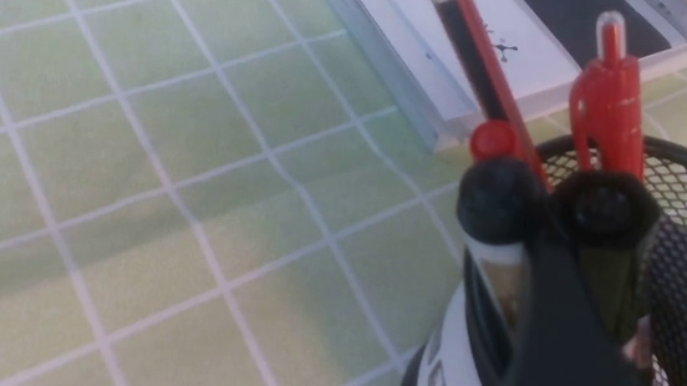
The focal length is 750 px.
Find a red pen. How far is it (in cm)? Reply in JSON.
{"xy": [606, 92], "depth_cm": 17.1}
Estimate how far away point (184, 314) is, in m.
0.24
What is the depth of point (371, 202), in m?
0.28
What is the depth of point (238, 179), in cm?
27.8
